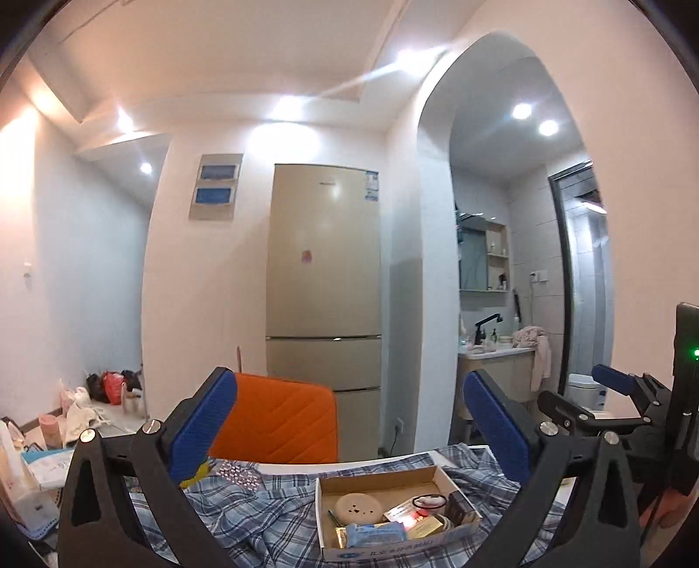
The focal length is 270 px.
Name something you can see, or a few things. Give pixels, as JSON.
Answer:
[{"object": "crumpled blue plaid shirt", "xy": [262, 520]}, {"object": "cardboard box", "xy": [321, 520]}]

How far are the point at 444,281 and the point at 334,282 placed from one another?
62.7 cm

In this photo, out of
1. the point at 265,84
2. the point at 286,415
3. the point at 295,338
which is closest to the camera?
the point at 286,415

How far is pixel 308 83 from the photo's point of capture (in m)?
1.327

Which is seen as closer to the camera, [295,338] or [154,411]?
[295,338]

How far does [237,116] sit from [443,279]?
72.17 inches

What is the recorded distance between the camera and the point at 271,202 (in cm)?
113.9

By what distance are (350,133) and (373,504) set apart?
2132mm

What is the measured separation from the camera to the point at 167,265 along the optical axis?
1453 mm

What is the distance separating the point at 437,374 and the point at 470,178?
1.702 m

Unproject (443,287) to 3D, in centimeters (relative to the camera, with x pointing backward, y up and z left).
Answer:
(-139.5, 2.3, -51.6)

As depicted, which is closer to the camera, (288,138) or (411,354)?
(411,354)

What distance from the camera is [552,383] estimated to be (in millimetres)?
1536

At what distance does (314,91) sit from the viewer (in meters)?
1.403

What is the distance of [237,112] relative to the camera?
152.0 cm

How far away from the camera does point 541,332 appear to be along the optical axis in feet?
5.213

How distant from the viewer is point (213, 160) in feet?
5.093

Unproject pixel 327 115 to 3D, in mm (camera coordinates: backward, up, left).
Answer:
(-1651, 1281, 153)
